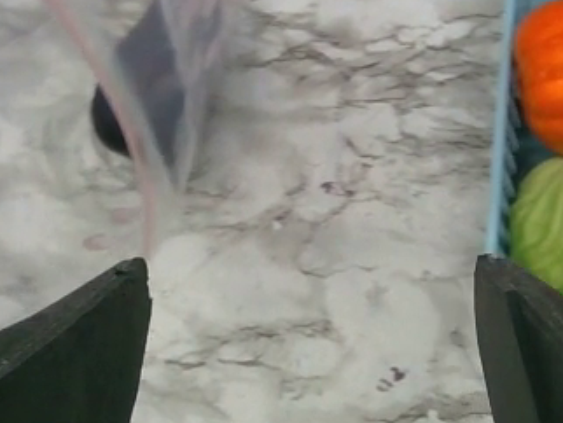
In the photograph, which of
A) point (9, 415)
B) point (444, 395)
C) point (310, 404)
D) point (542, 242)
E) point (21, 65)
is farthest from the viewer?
point (21, 65)

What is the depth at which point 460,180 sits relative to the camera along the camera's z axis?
453 millimetres

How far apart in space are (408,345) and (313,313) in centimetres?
6.8

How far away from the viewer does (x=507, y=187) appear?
388mm

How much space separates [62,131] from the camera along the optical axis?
22.71 inches

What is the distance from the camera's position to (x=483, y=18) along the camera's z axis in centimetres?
46.8

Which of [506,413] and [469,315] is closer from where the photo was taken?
[506,413]

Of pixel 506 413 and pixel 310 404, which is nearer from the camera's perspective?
pixel 506 413

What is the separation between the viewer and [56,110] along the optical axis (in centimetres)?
58.3

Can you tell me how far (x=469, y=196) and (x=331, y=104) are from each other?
0.122 meters

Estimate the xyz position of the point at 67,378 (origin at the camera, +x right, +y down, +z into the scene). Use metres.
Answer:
(-0.033, 0.026, 0.109)

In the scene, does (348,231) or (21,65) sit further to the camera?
(21,65)

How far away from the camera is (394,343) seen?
451 millimetres

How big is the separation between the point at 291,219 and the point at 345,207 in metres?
0.041

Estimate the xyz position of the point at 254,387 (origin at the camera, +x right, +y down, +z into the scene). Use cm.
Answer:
(-1.8, 12.1, 48.0)

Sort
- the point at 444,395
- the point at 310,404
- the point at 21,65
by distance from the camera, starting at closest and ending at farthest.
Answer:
1. the point at 444,395
2. the point at 310,404
3. the point at 21,65

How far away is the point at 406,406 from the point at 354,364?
4.4 cm

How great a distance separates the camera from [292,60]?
1.686ft

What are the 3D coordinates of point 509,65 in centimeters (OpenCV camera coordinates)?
(12.8, -8.2, 37.3)

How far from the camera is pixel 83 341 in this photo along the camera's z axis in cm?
11.5

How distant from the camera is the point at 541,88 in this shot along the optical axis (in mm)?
333

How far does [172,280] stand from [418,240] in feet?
0.607

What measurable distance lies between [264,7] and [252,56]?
0.041 metres
